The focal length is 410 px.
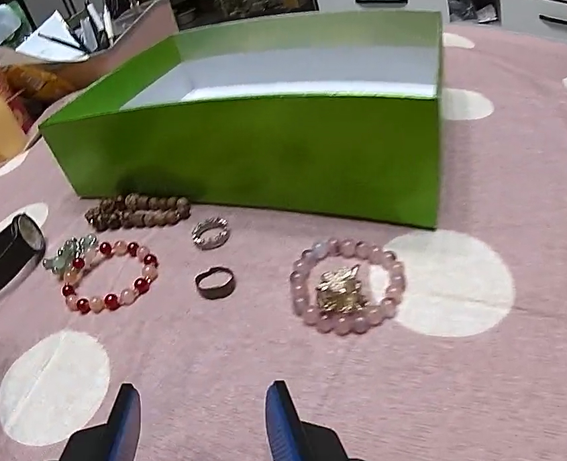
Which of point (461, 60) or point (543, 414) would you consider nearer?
point (543, 414)

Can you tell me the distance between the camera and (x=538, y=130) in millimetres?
277

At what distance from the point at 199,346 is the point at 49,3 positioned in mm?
3293

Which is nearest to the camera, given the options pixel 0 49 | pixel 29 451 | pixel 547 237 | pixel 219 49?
pixel 29 451

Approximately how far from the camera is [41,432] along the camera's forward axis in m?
0.152

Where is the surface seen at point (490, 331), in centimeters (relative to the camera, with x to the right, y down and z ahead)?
(9.2, 4.0, 16.1)

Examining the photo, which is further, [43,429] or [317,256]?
[317,256]

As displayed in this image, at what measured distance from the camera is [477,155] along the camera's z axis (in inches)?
10.30

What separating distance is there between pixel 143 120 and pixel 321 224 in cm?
12.1

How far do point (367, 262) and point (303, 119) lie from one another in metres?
0.076

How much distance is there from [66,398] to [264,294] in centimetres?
11.1

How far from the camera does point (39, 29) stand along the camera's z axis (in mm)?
564

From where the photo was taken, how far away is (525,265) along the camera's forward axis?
0.605ft

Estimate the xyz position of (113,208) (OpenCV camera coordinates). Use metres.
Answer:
(-0.123, -0.018, 0.285)

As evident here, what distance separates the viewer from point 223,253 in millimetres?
228

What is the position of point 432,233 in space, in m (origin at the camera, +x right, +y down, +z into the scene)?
(0.080, 0.000, 0.212)

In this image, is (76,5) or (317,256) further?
(76,5)

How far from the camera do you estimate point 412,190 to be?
0.203m

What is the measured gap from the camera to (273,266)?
0.702ft

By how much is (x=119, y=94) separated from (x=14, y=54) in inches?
10.61

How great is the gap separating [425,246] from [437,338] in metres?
0.056

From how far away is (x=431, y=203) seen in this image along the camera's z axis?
203mm

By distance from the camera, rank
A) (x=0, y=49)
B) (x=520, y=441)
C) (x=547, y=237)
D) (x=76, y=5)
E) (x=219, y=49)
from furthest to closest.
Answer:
(x=76, y=5) > (x=0, y=49) > (x=219, y=49) > (x=547, y=237) > (x=520, y=441)
